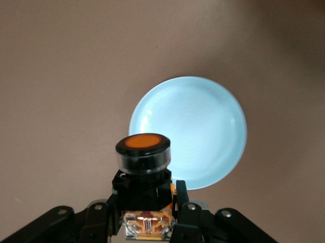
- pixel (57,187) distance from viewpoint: 0.351 metres
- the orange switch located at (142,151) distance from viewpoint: 0.117 metres
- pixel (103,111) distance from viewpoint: 0.328 metres
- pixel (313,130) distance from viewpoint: 0.330 metres
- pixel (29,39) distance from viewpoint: 0.310 metres
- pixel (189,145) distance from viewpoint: 0.331 metres
